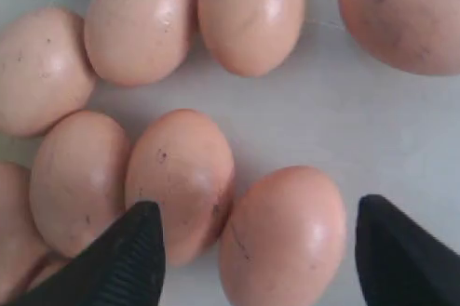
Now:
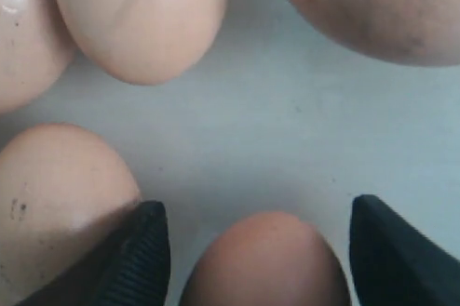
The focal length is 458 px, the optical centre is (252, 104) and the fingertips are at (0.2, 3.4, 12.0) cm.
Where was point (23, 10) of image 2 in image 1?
[172, 24]
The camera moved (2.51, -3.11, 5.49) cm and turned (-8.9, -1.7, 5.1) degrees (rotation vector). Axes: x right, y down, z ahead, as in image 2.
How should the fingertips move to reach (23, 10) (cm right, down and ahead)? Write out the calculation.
In image 1: (172, 24)
Lens distortion: small
Corrected for the turn = (172, 24) rotated by (8.9, 1.7, -5.1) degrees = (173, -44)
Shift in x = 173 - 23 = 150 px
Pixels from centre = 173 - 252 = -79 px
Depth = (focal length × move right - pixels from centre × move ahead) / shift = (458 × 2.51 - (-79) × 5.49) / 150 = (1149.58 - (-433.71)) / 150 = 1583.29 / 150 = 10.6 cm
Right of the camera = (x - centre x) × depth / focal length = (23 - 252) × 10.6 / 458 = -5.3 cm
Down from the camera = (y - centre y) × depth / focal length = (10 - 104) × 10.6 / 458 = -2.2 cm
From the fingertips = (right, down, depth) - fingertips = (-5.3, -2.2, 10.6) - (0.2, 3.4, 12.0) = (-5.5, -5.6, -1.4) cm
Would the fingertips close on that exact spot? no
